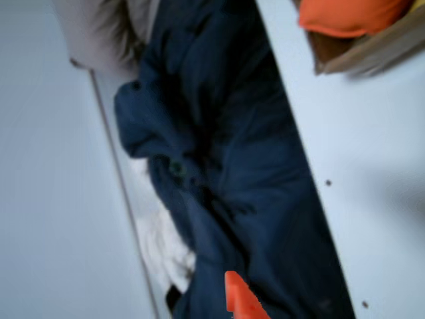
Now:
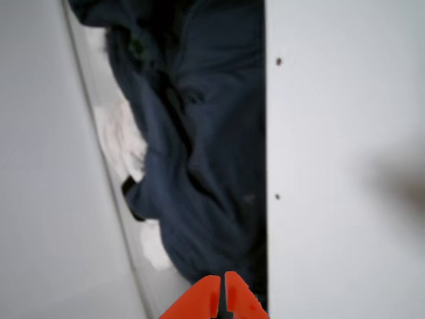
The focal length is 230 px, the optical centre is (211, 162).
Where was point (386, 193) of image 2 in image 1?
out of view
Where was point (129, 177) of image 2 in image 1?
[173, 286]
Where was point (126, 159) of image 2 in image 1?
[168, 267]
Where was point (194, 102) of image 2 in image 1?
[244, 212]
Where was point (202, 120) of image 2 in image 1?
[256, 228]
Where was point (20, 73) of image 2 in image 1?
[73, 202]
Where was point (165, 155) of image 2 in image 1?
[219, 265]
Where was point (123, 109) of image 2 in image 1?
[163, 218]
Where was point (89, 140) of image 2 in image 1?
[132, 253]
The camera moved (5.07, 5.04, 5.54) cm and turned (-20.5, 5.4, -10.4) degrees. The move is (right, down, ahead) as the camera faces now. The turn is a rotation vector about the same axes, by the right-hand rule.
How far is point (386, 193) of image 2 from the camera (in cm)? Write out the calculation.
In image 1: out of view, so can't triangulate
Estimated depth ≈ 19.7 cm
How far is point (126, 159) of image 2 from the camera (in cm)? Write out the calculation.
In image 1: (168, 267)
Lens distortion: small
Corrected for the turn = (168, 267) rotated by (20.5, -5.4, 10.4) degrees = (140, 169)
Parallax in x = 140 − 126 = 14 px
Pixels from centre = 140 − 211 = -71 px
Depth = (focal length × move right − pixels from centre × move ahead) / parallax = (230 × 5.07 − (-71) × 5.54) / 14 = (1166.1 − (-393.34)) / 14 = 1559.44 / 14 = 111.4 cm
